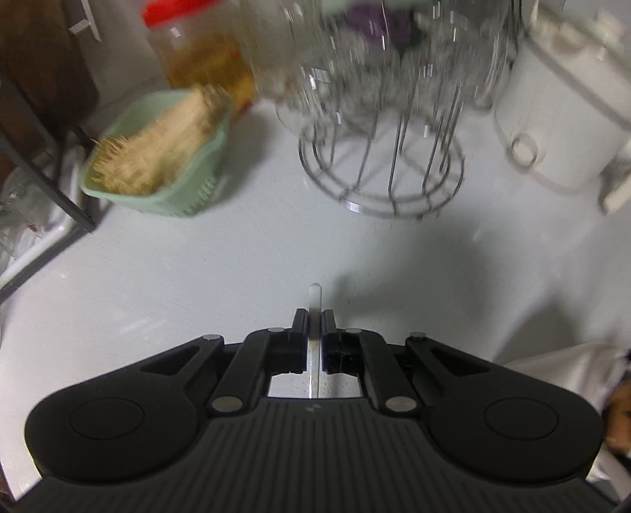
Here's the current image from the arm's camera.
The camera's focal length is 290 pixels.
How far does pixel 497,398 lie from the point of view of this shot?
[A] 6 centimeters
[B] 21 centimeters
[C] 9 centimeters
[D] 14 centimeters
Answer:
[A]
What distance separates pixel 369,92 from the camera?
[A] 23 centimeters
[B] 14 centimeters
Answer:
[A]
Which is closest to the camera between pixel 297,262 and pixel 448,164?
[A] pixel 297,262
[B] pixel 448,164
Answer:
[A]
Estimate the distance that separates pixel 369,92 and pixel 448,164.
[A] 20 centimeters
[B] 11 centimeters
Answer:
[B]
